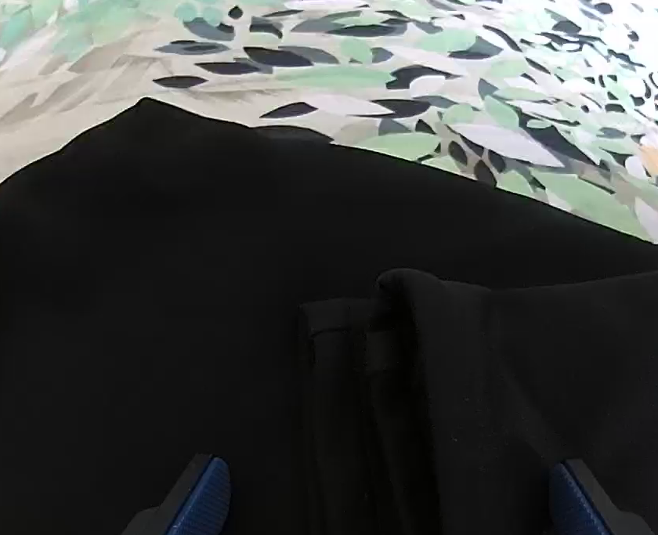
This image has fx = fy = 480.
camera depth of pixel <554, 204>: 0.192 m
pixel <524, 503> depth: 0.098 m
pixel <184, 229> camera range: 0.145 m
depth of pixel <627, 10>: 0.393 m
pixel <63, 392> depth: 0.115 m
measured depth of pixel <417, 188>: 0.154 m
lens-to-pixel <468, 1> distance: 0.350 m
